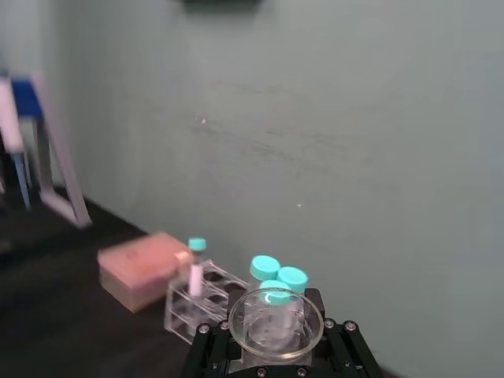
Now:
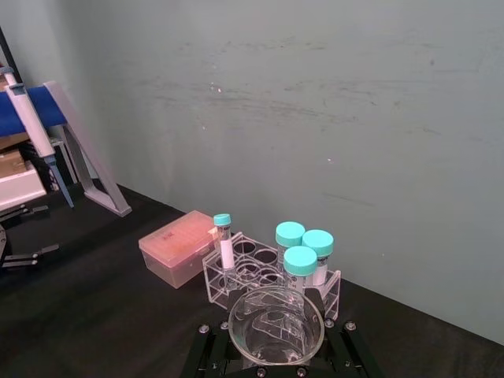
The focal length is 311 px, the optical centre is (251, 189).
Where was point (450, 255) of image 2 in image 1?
[401, 312]
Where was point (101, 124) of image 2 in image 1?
[71, 132]
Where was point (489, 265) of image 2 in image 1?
[434, 326]
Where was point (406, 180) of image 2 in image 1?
[368, 235]
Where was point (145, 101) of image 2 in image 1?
[124, 118]
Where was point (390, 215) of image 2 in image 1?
[350, 266]
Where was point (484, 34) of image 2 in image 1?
[447, 117]
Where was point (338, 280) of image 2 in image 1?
hidden
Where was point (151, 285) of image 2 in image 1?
[104, 305]
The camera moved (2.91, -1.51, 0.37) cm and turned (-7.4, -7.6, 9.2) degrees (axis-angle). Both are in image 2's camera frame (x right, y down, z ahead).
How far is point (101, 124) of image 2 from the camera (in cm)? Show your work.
In image 1: (71, 132)
Lens distortion: small
Corrected for the turn = (71, 132) rotated by (7.4, 7.6, -9.2) degrees = (109, 120)
Disparity in x = 109 - 101 = 8 px, too small to triangulate
Depth ≈ 133.5 cm
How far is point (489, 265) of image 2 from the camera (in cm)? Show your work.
In image 1: (434, 326)
Lens distortion: small
Corrected for the turn = (434, 326) rotated by (7.4, 7.6, -9.2) degrees = (503, 256)
Disparity in x = 503 - 489 = 14 px
Pixels from centre = 503 - 251 = 252 px
Depth = (focal length × move right - pixels from centre × move ahead) / disparity = (311 × 2.91 - 252 × 0.37) / 14 = (905.01 - 93.24) / 14 = 811.77 / 14 = 58.0 cm
